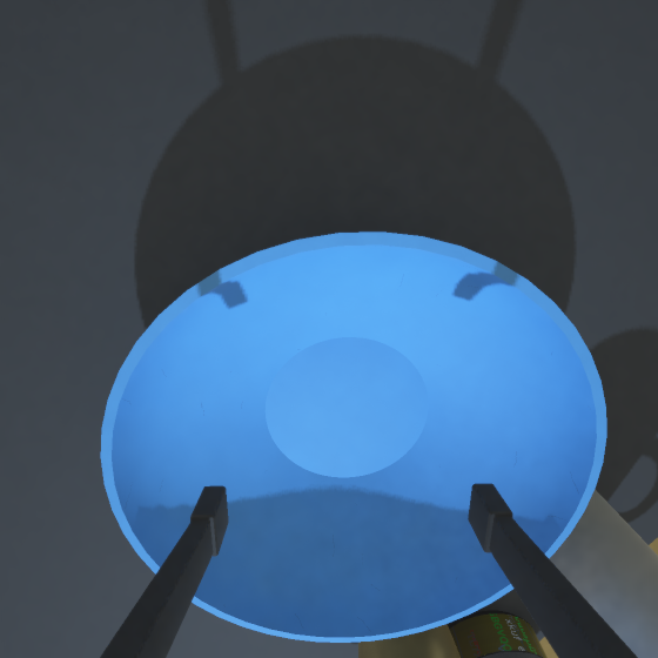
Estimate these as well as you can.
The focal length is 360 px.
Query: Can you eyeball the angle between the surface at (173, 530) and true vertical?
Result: Around 26 degrees.
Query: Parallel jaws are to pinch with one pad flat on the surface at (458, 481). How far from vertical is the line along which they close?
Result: Around 36 degrees.
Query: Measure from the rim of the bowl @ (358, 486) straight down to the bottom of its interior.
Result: Around 5.9 cm.
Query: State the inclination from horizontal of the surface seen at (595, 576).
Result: Around 90 degrees.
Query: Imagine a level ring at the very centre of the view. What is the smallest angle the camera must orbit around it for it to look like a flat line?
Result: Around 69 degrees.
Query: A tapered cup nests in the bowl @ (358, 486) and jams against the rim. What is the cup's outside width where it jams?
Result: Around 21.6 cm.
